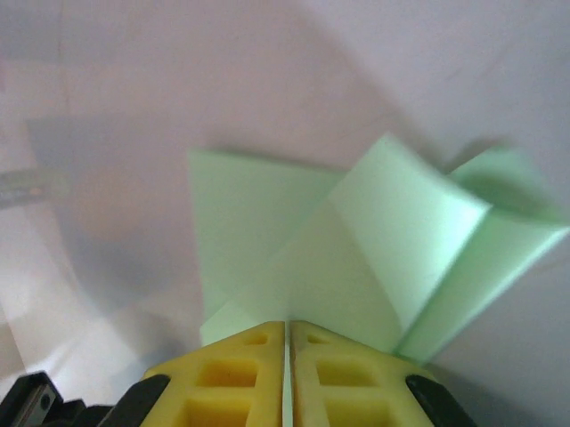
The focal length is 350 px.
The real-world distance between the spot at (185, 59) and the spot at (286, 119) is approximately 40mm.
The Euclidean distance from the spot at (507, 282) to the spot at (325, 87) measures 48mm.
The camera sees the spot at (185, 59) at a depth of 97mm.
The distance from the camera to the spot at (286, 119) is 79mm.
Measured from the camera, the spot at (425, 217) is 62mm away.
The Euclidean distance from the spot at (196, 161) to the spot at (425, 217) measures 69mm.
